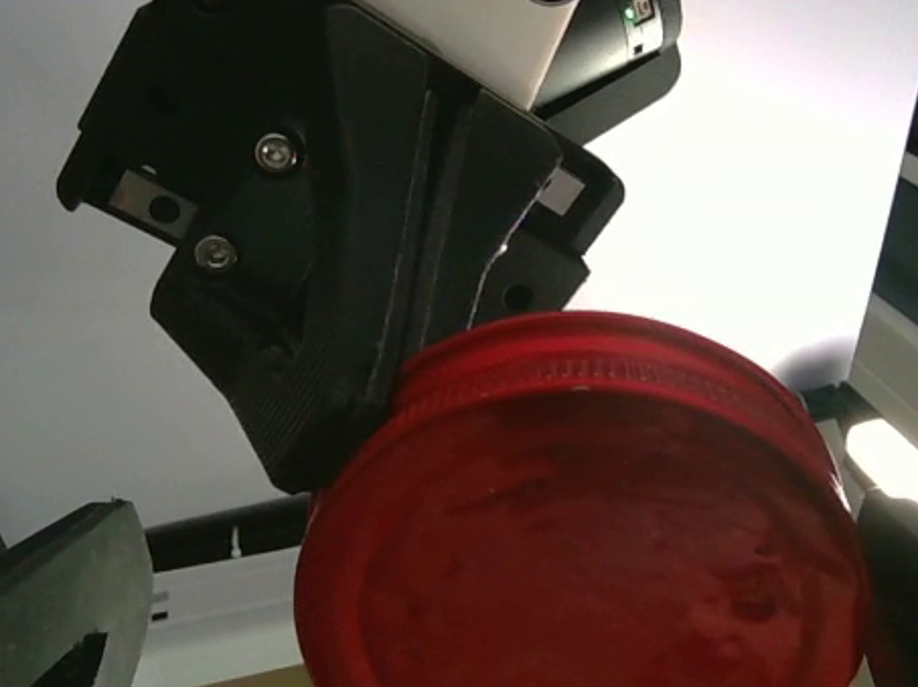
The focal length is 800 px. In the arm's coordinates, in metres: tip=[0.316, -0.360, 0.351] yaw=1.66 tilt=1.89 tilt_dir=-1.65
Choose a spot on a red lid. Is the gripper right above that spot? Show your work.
Red lid: pixel (592, 531)
Going straight down, the gripper lands at: (353, 586)
Gap right in the picture ≈ 0.010 m
Gap up in the picture ≈ -0.012 m, ignoring height (the point only appears above the landing spot because of the viewpoint)
Picture right, in the arm's axes = (cos(yaw), sin(yaw)) = (cos(1.66), sin(1.66)) = (-0.089, 0.996)
Picture up, in the arm's axes = (-sin(yaw), cos(yaw)) = (-0.996, -0.089)
Move = gap right · picture right + gap up · picture up = 0.010 · (-0.089, 0.996) + (-0.012) · (-0.996, -0.089) = (0.011, 0.011) m
New position = tip + move = (0.316, -0.360) + (0.011, 0.011) = (0.327, -0.349) m
Length of the move = √(0.011² + 0.011²) = 0.016 m
Lined up (within 0.02 m)? 0.016 < 0.02, so yes
